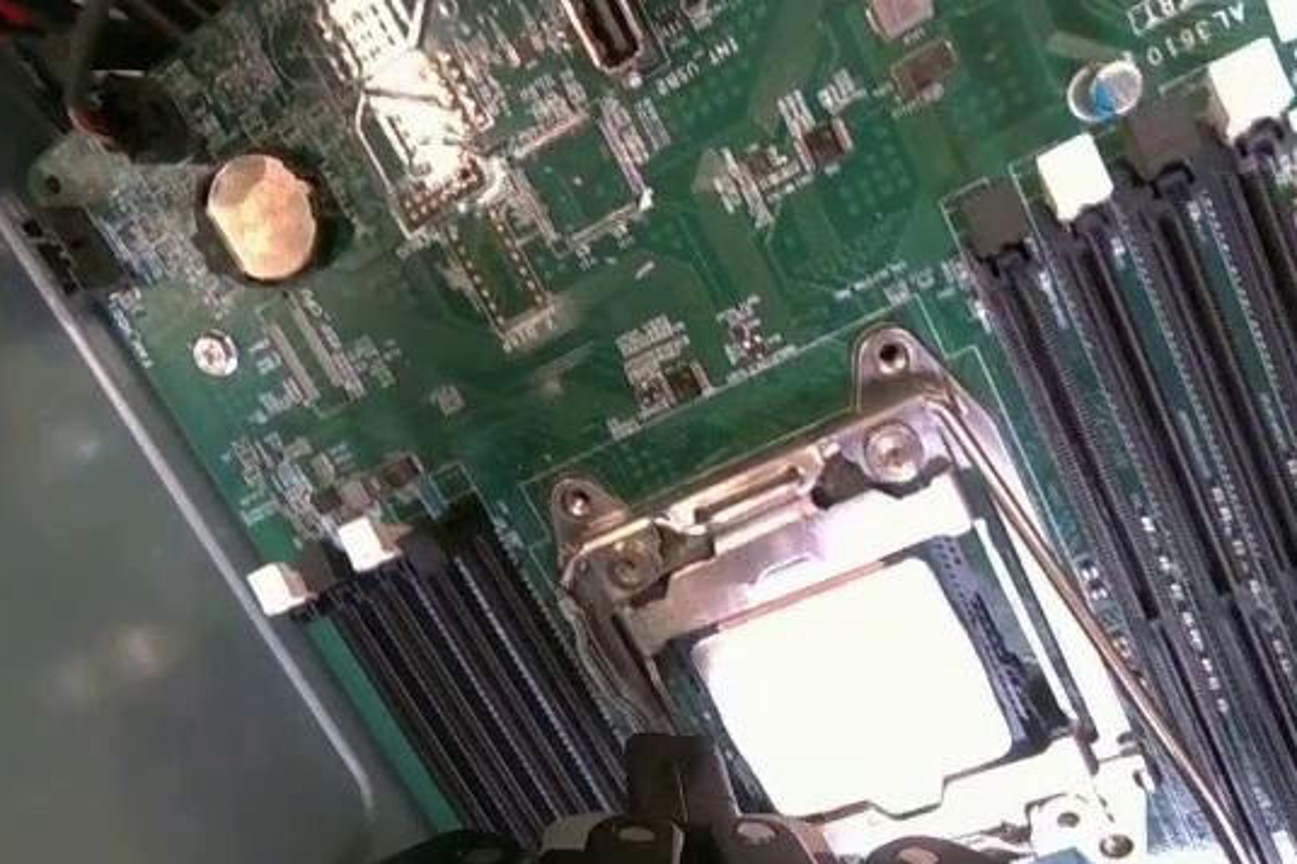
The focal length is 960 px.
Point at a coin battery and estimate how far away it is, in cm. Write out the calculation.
Location: (262, 214)
Edge pixels: (235, 155), (304, 269)
Apparent size = √((304 − 235)² + (269 − 155)²) = 133 px
Real size ≈ 2.1 cm
Depth = focal length × real size / apparent size = 960 × 2.1 / 133 = 15.2 cm
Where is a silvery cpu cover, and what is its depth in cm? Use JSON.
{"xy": [768, 553], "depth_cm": 15.1}
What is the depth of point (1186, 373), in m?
0.132
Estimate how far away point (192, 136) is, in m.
0.157
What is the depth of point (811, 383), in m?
0.148
